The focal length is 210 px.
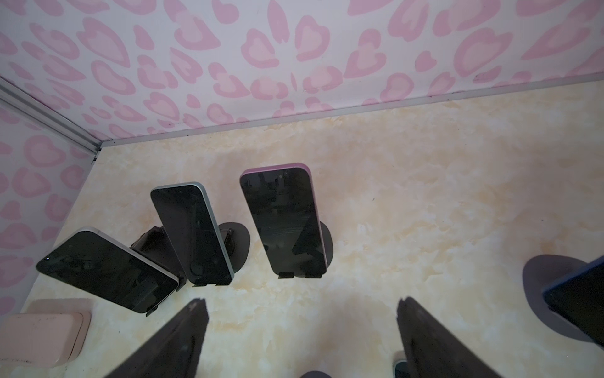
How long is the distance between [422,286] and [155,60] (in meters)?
0.55

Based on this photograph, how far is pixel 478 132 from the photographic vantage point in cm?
34.0

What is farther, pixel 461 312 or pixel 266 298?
pixel 266 298

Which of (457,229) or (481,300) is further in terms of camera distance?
(457,229)

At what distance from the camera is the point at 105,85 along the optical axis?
17.14 inches

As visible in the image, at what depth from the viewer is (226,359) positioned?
0.29 metres

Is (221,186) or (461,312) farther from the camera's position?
(221,186)

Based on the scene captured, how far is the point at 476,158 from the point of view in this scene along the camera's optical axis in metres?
0.32

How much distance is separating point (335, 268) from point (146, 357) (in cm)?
26.9

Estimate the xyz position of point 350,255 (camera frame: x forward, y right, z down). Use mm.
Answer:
(309, 73, 90)

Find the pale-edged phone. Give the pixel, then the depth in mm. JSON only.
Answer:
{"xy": [192, 232], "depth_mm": 275}

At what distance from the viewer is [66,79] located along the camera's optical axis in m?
0.43

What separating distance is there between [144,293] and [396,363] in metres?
0.35

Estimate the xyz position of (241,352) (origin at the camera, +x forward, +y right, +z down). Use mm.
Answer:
(291, -82, 210)

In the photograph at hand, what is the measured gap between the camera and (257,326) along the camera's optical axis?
300 millimetres

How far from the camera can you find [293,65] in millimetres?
375

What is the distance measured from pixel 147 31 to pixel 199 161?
21.7 centimetres

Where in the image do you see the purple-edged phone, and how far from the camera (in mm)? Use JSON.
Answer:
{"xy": [282, 225], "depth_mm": 229}

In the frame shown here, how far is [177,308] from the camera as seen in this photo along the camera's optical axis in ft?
1.11
